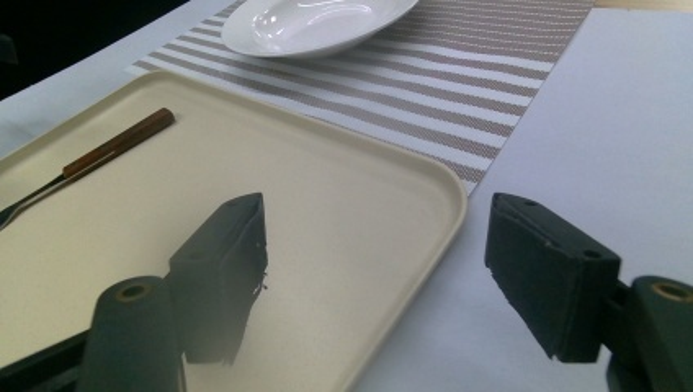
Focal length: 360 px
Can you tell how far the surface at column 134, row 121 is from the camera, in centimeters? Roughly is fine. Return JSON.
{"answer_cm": 34}
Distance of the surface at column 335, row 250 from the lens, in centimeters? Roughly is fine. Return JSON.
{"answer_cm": 19}
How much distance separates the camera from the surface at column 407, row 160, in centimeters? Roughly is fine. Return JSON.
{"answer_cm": 21}
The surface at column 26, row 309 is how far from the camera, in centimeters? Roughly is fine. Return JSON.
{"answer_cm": 21}
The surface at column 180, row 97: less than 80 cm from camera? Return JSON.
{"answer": true}
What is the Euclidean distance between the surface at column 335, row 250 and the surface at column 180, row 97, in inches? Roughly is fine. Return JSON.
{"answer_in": 10}
